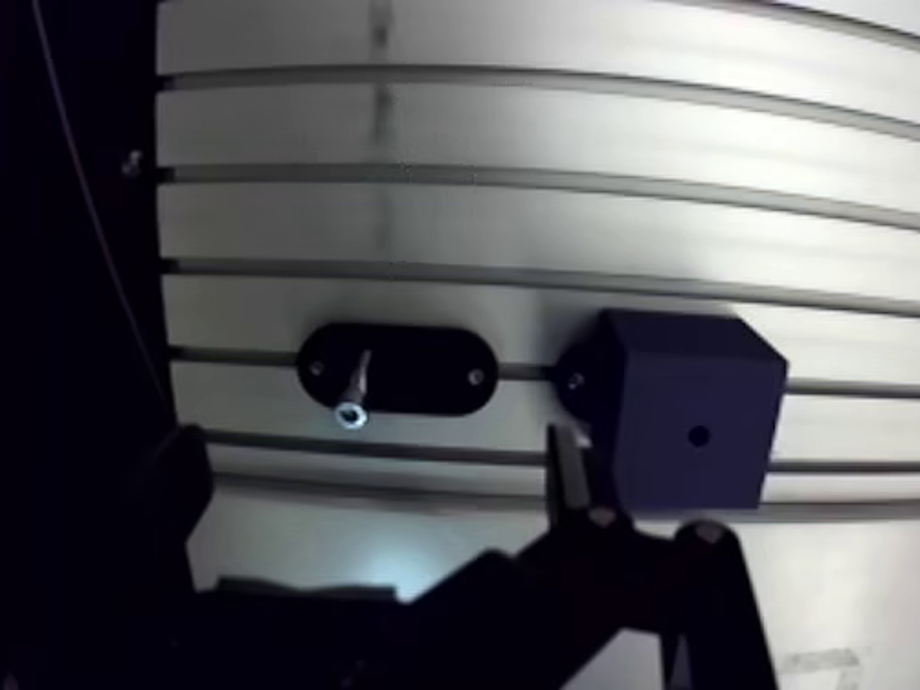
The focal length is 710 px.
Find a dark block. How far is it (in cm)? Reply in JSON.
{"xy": [676, 397], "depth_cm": 29.5}
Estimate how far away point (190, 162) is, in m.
0.331
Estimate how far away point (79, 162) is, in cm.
31.8
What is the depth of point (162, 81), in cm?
32.3
